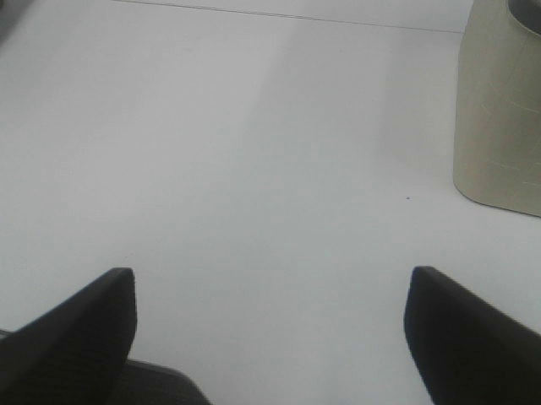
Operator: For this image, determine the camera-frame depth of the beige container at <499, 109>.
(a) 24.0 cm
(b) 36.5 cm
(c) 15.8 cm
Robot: (b)
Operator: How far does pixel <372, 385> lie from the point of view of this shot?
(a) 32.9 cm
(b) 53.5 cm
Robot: (a)
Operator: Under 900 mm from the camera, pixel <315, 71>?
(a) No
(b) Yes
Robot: (b)
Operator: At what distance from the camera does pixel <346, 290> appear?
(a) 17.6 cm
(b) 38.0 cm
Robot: (b)
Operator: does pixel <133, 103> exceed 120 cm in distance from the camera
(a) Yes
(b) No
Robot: (b)
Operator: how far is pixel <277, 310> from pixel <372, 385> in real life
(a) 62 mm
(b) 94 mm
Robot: (b)
